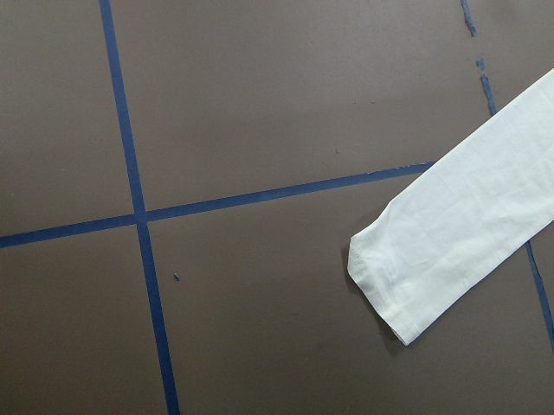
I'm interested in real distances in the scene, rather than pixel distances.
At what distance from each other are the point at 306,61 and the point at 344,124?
79mm

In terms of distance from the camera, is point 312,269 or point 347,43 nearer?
point 312,269

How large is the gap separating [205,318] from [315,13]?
0.34m

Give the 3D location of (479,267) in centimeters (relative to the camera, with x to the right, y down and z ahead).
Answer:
(21.4, 6.1, 42.7)

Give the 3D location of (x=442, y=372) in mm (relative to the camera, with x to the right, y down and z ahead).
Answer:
(166, 164, 404)

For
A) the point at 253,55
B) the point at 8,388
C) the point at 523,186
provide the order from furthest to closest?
the point at 523,186 > the point at 253,55 > the point at 8,388

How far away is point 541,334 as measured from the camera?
0.43m

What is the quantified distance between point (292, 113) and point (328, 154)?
5.7 cm

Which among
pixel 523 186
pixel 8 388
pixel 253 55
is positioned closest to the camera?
pixel 8 388

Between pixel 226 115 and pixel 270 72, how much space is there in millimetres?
67

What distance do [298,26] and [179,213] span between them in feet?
0.78

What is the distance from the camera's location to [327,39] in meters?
0.44

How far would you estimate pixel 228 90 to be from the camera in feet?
1.34

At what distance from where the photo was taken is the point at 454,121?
45.0cm

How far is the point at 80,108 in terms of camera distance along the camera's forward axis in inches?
14.96

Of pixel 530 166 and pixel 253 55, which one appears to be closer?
pixel 253 55

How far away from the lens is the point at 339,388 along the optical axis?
384mm

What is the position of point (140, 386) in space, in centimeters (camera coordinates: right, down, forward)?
(-12.1, 15.6, 35.5)

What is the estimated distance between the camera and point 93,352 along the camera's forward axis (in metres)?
0.35

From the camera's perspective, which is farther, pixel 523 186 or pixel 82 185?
pixel 523 186

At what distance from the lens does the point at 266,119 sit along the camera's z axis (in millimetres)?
411

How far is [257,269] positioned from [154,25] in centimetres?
26.5

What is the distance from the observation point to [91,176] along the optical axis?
37.3 cm
